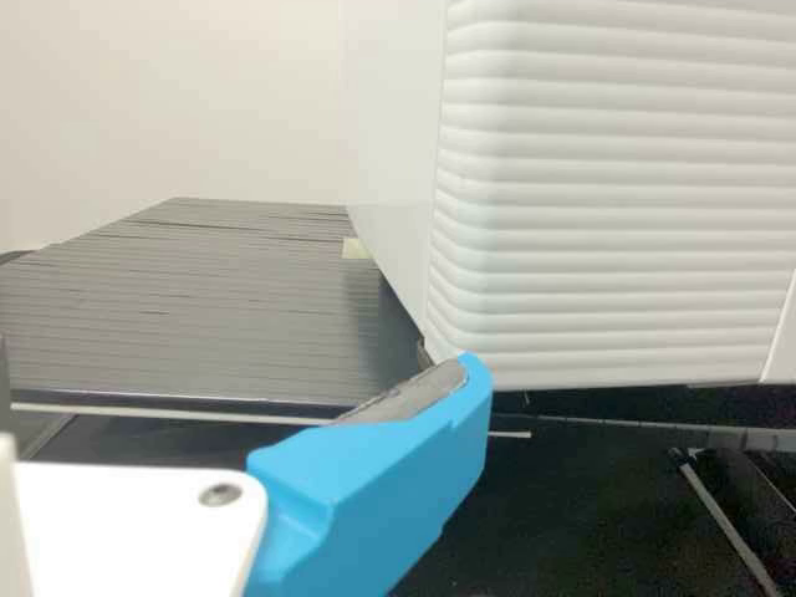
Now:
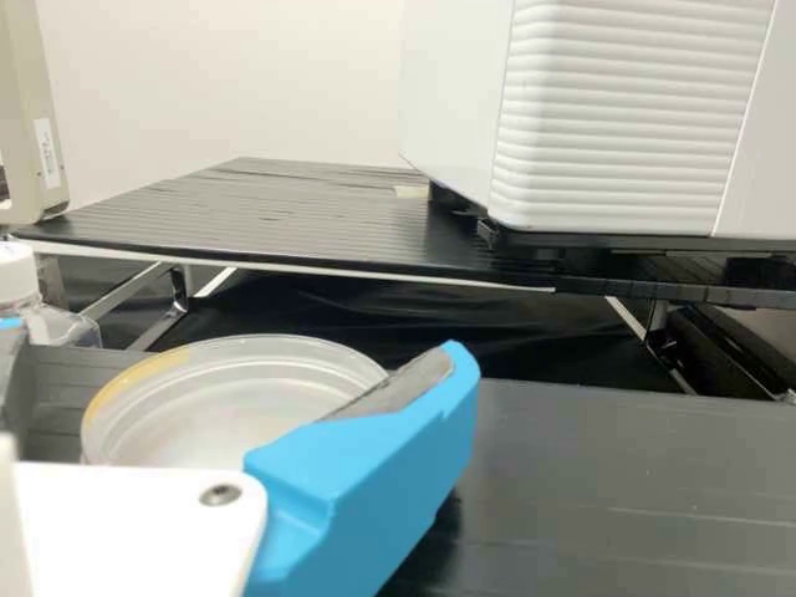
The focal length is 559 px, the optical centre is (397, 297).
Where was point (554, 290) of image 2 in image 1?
[530, 435]
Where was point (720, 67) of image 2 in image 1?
[777, 141]
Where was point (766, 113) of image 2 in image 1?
out of view
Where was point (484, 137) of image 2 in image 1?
[418, 231]
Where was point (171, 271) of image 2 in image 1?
hidden
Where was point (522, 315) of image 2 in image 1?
hidden
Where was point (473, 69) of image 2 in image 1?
[404, 128]
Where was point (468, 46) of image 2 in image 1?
[398, 95]
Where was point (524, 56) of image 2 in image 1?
[459, 130]
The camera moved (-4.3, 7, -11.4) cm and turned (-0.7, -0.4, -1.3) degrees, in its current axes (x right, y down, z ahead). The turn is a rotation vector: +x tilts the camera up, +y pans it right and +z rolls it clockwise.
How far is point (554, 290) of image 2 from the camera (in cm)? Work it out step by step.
Same point in image 1: (530, 435)
Lens distortion: small
With the camera's turn undone = (530, 435) rotated by (0.7, 0.4, 1.3) degrees = (531, 431)
Parallax in y = 431 - 290 = 141 px
Pixels from centre = 431 - 297 = 134 px
Depth = (focal length · move down - pixels from centre · move ahead) / parallax = (559 · 7 - 134 · (-11.4)) / 141 = (3913 - (-1527.6)) / 141 = 5440.6 / 141 = 38.6 cm
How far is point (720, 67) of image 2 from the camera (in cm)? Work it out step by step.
Same point in image 1: (777, 141)
Lens distortion: small
With the camera's turn undone = (777, 141) rotated by (0.7, 0.4, 1.3) degrees = (788, 142)
Parallax in y = 142 - 67 = 75 px
Pixels from centre = 142 - 297 = -155 px
Depth = (focal length · move down - pixels from centre · move ahead) / parallax = (559 · 7 - (-155) · (-11.4)) / 75 = (3913 - 1767) / 75 = 2146 / 75 = 28.6 cm
